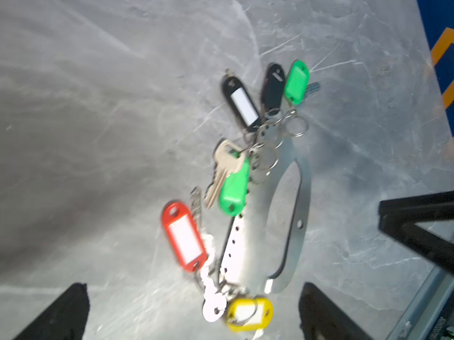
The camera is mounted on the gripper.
Operator: Suppose the red tag at (177, 219) leans over sideways onto the green-tagged key at (299, 76). Which side of the red tag at (177, 219) should be propped, right or left, camera's view? Format: JSON
Robot: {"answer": "right"}
Operator: To reach the green-tagged key at (299, 76) starting at the red tag at (177, 219), which would be the wrong way to move in the image, right or left? Format: JSON
Robot: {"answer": "left"}
Operator: Zoomed in at the bottom of this image and scrolling up, which of the bare key at (229, 164) or the green-tagged key at (299, 76) comes into view first? Format: JSON
Robot: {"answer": "the bare key"}
